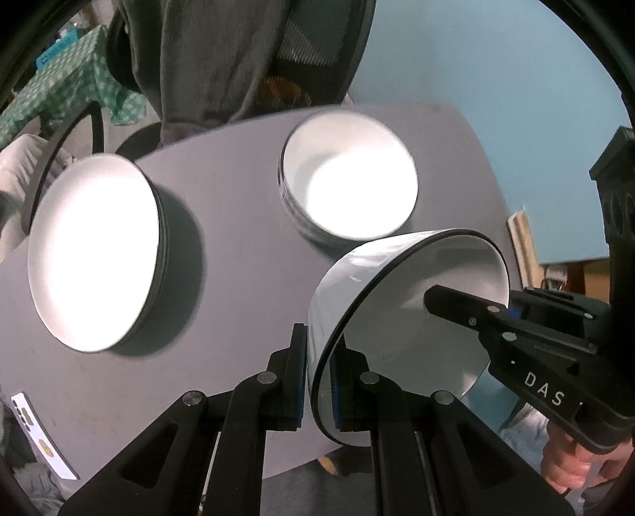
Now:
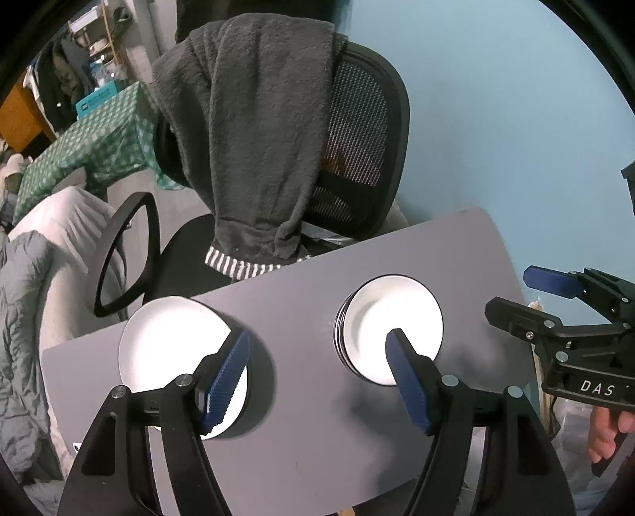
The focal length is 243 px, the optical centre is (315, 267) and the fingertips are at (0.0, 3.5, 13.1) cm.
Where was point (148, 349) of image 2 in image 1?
[63, 234]
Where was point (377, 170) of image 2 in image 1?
[337, 49]
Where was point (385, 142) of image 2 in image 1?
[346, 25]
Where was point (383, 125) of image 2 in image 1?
[346, 8]
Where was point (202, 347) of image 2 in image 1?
[119, 227]
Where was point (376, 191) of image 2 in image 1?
[335, 69]
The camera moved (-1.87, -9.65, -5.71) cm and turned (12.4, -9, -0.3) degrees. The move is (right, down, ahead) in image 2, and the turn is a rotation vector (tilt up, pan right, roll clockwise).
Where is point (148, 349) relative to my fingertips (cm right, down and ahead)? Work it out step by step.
In image 1: (63, 234)
Lens distortion: too large to triangulate
Depth by eye ≈ 22.9 cm
Right of the camera ≈ -20.1 cm
Down from the camera ≈ 9.9 cm
Offset = (right, down, depth) − fingertips = (-20.1, 9.9, 22.9) − (0.0, 3.5, 13.1) = (-20.1, 6.4, 9.8) cm
Between the fingers? no
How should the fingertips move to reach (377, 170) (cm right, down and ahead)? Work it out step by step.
In image 1: (337, 49)
Lens distortion: too large to triangulate
Depth by eye ≈ 30.8 cm
Right of the camera ≈ 8.5 cm
Down from the camera ≈ -13.3 cm
Offset = (right, down, depth) − fingertips = (8.5, -13.3, 30.8) − (0.0, 3.5, 13.1) = (8.5, -16.8, 17.7) cm
Between the fingers? no
